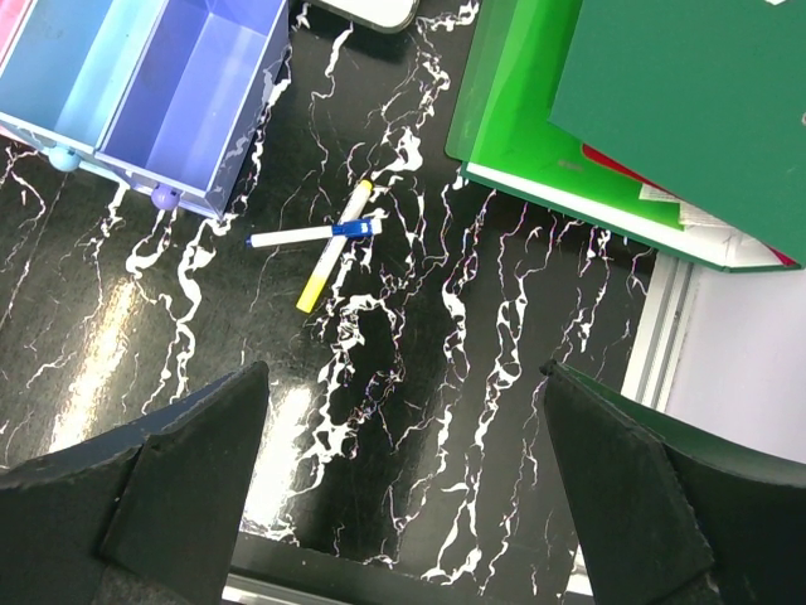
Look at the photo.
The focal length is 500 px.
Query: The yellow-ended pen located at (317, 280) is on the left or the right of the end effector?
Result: Left
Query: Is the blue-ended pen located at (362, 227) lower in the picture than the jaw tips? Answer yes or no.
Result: No
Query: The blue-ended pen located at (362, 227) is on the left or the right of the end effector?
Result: Left
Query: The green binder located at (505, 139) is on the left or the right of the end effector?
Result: Right
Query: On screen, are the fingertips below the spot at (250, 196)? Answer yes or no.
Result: Yes
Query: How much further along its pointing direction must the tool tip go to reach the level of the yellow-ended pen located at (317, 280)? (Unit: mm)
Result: 203 mm
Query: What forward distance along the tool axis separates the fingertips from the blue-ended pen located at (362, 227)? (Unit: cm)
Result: 22.8 cm
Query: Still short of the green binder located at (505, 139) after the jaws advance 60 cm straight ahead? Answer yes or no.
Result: No
